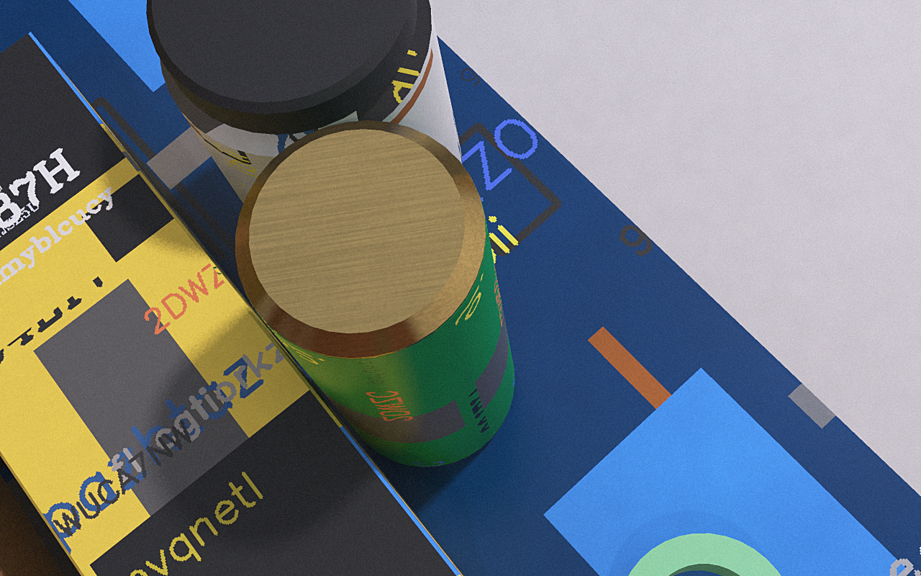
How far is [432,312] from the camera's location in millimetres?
247

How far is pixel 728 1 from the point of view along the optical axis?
1339mm

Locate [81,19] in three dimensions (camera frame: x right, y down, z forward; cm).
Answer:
(-13.3, -9.5, 43.3)

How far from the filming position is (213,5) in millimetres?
294

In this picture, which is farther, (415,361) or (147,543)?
(147,543)

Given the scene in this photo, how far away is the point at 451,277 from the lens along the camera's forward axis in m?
0.248

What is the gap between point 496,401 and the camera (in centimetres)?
34.0

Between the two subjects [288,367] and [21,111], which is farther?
[21,111]

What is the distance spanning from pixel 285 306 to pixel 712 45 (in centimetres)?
114.9

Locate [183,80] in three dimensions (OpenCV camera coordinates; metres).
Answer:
(-0.065, -0.049, 0.289)

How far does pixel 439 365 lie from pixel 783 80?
43.92 inches

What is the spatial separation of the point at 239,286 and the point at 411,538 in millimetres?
135

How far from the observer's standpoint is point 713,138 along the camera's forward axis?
4.233ft

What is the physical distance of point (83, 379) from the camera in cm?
31.0

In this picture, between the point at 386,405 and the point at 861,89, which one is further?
the point at 861,89

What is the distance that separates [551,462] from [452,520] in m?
0.034

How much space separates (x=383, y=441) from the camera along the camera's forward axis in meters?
0.337
